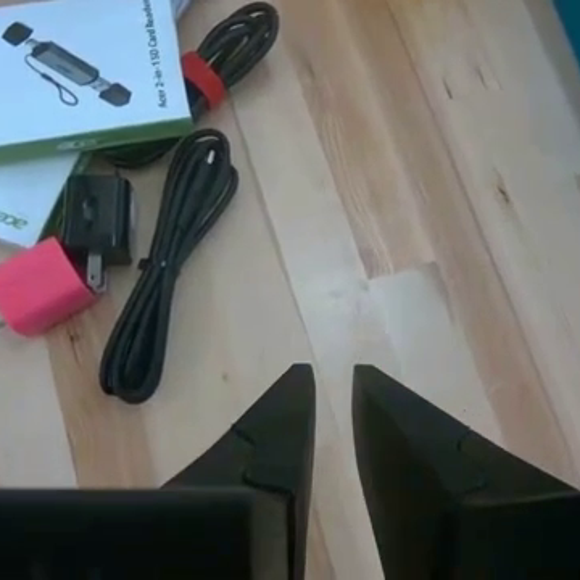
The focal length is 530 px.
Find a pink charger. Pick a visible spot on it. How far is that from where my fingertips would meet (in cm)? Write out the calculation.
Where the fingertips would meet: pixel (335, 382), depth ≈ 10.9 cm
Pink charger: pixel (37, 290), depth ≈ 24.6 cm
Forward = object depth − fingertip depth = 24.6 − 10.9 = 13.7 cm
Right of the fingertips ≈ -12.6 cm
Down from the fingertips ≈ -1.9 cm
Straight-line distance = √(forward² + right² + down²) = √(13.7² + (-12.6)² + (-1.9)²) = 18.7 cm
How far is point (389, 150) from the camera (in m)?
0.323
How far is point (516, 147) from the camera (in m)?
0.335
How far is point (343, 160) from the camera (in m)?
0.317
